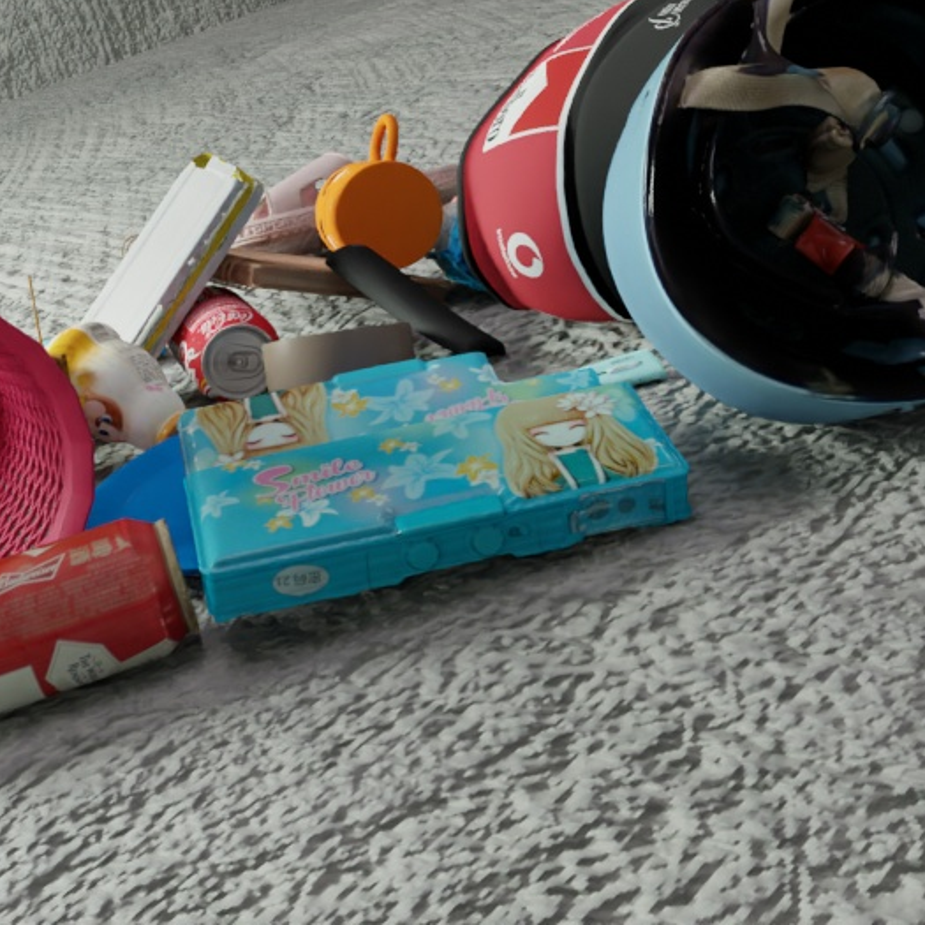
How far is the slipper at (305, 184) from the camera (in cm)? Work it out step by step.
Edges: (256, 250), (454, 162)
Actual span parallel to the image plane ≈ 18.4 cm
Apparent span = √((454 - 256)² + (250 - 162)²) = 217 px
Focal length ≈ 1620 px
Distance = focal length × actual span / apparent span = 1620 × 18.4 / 217 = 137.4 cm
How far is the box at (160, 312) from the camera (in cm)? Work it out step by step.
Edges: (215, 154), (111, 436)
Actual span parallel to the image plane ≈ 20.3 cm
Apparent span = √((215 - 111)² + (436 - 154)²) = 301 px
Distance = focal length × actual span / apparent span = 1620 × 20.3 / 301 = 109.3 cm
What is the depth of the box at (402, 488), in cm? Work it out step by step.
Edges: (194, 556), (680, 452)
Actual span parallel to the image plane ≈ 24.5 cm
Apparent span = √((680 - 194)² + (556 - 452)²) = 497 px
Distance = focal length × actual span / apparent span = 1620 × 24.5 / 497 = 79.9 cm
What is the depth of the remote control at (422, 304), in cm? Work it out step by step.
Edges: (337, 248), (489, 357)
Actual span parallel to the image plane ≈ 12.2 cm
Apparent span = √((489 - 337)² + (357 - 248)²) = 187 px
Distance = focal length × actual span / apparent span = 1620 × 12.2 / 187 = 105.7 cm
